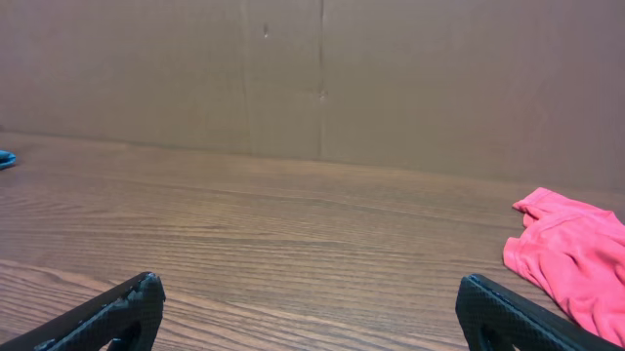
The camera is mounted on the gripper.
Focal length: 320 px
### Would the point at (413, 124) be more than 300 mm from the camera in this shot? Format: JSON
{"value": true}

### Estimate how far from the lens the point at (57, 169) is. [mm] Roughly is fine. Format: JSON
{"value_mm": 595}

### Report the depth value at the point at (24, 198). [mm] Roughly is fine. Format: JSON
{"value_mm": 496}

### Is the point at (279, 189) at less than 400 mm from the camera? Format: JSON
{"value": false}

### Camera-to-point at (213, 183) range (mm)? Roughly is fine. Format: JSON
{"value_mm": 551}

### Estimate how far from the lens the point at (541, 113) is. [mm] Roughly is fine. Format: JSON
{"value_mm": 526}

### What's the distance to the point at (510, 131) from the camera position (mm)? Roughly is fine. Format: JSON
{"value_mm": 547}

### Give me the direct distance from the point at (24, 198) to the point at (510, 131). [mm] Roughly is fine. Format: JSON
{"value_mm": 809}

